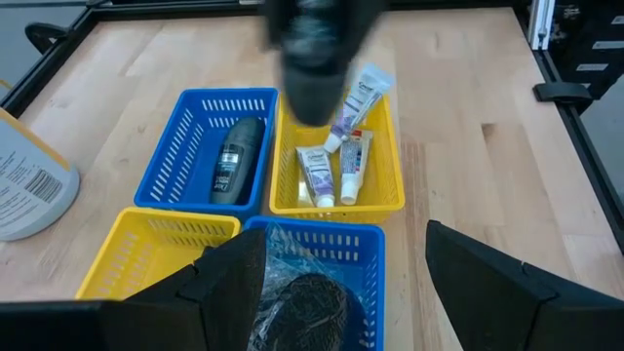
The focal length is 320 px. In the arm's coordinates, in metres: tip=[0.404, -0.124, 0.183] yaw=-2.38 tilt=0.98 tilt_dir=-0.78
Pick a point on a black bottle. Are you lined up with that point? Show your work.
Black bottle: pixel (234, 156)
Going straight down, the gripper lands at: (338, 319)
Gap right in the image: about -0.099 m
Gap up in the image: about 0.161 m
Image right, in the arm's axes = (cos(yaw), sin(yaw)) = (cos(-2.38), sin(-2.38)) = (-0.724, -0.690)
Image up, in the arm's axes = (-sin(yaw), cos(yaw)) = (0.690, -0.724)
Move = gap right * image right + gap up * image up = -0.099 * (-0.724, -0.690) + 0.161 * (0.690, -0.724) = (0.183, -0.048) m
Goal = tip + move = (0.404, -0.124) + (0.183, -0.048) = (0.587, -0.172) m
Distance to move = sqrt(0.183^2 + (-0.048)^2) = 0.189 m
Lined up (within 0.02 m)? 0.189 >= 0.02, so no
